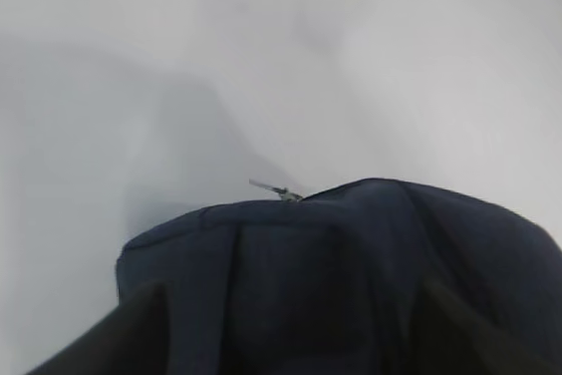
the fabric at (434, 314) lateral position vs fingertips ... right by 3 centimeters
